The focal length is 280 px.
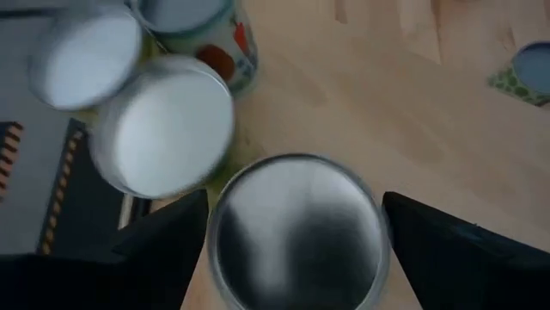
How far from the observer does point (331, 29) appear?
0.792 ft

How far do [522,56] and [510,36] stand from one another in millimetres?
89

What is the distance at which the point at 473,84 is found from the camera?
209 millimetres

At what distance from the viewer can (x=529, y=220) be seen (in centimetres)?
18.0

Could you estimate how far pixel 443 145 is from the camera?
0.20 metres

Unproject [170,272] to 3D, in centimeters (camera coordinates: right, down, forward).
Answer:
(-2.9, 3.1, 7.5)

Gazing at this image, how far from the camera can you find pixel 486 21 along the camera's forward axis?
375mm

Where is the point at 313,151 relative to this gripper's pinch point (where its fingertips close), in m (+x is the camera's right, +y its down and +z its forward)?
(0.018, -0.024, 0.104)

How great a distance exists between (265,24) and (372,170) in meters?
0.16

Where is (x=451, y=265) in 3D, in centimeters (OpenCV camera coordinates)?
(4.6, 2.8, 7.2)

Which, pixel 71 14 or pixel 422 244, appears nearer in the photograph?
pixel 422 244

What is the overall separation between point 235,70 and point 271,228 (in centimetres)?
14.0

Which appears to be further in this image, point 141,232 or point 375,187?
point 375,187

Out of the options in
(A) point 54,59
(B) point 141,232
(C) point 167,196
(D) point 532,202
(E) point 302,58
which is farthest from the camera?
(E) point 302,58

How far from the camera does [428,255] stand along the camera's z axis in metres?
0.08

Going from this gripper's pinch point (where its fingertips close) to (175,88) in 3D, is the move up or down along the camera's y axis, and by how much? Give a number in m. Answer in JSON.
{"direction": "up", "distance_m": 0.052}

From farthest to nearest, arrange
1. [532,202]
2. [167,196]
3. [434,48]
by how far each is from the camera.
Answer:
[434,48] > [532,202] > [167,196]

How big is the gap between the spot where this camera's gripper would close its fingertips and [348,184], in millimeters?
20

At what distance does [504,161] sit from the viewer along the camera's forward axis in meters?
0.19

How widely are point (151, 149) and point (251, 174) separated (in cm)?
4.7

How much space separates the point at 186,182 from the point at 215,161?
0.58 inches

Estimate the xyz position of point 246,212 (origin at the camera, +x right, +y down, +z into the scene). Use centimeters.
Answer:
(-1.2, 2.1, 11.0)

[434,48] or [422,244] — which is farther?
[434,48]

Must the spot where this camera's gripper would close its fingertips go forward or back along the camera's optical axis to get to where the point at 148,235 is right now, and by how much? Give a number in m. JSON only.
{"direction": "back", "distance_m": 0.042}

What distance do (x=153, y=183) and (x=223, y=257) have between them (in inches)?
1.70

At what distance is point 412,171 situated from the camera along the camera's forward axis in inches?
7.82

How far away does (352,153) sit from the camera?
20.9 cm
